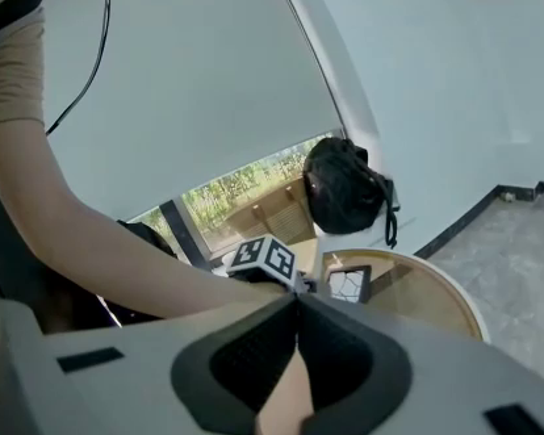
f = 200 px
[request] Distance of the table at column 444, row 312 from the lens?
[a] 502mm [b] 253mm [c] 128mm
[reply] b
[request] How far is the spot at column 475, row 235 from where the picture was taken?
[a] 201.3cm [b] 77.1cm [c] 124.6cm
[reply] b
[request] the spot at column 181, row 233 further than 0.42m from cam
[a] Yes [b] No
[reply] a
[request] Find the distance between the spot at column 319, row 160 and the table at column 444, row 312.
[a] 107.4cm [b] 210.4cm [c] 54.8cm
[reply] c
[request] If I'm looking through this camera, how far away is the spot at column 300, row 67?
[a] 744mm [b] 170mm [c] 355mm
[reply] a
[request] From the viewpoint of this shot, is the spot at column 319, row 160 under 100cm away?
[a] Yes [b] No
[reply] a
